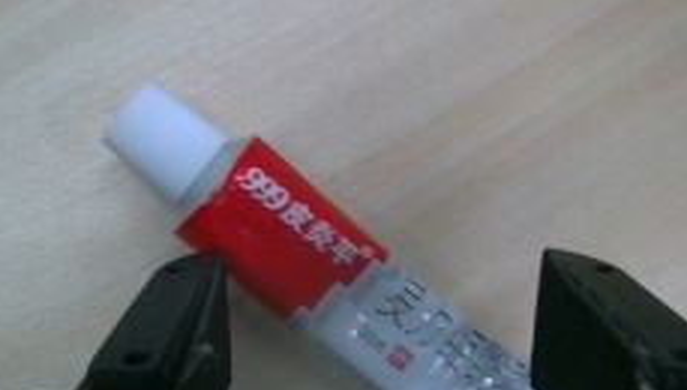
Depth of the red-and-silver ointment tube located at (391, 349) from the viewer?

111 mm

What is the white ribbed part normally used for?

Closing the tube

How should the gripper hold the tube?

Grip it gently around the body so it doesn't get squashed.

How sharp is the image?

Soft and slightly blurry

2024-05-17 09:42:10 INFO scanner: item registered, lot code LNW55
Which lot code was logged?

LNW55

